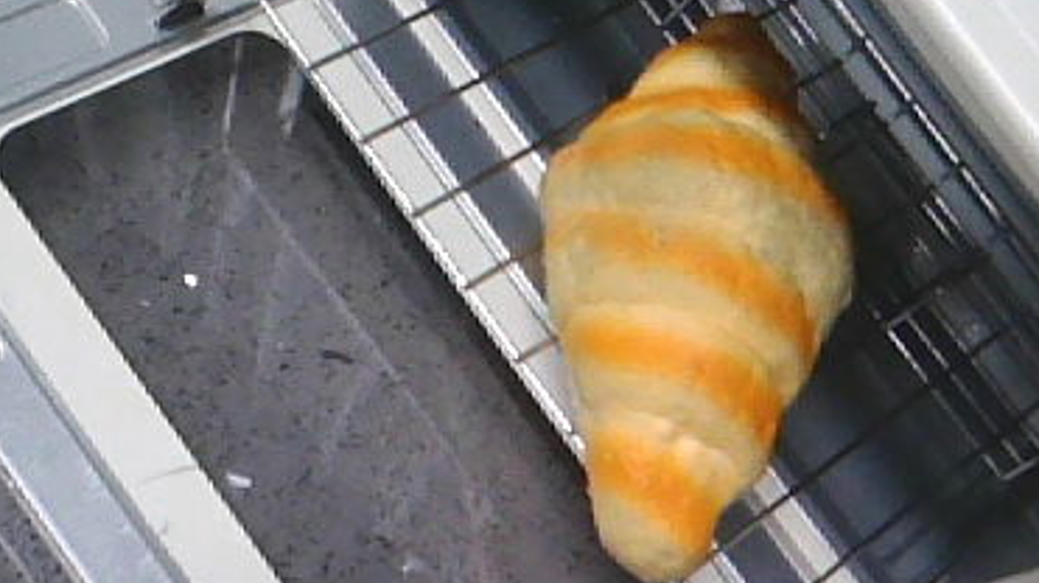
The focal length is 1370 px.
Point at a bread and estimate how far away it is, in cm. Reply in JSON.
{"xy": [698, 245], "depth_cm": 31.5}
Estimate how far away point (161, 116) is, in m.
0.401
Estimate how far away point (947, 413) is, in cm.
44.1
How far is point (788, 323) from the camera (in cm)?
32.2
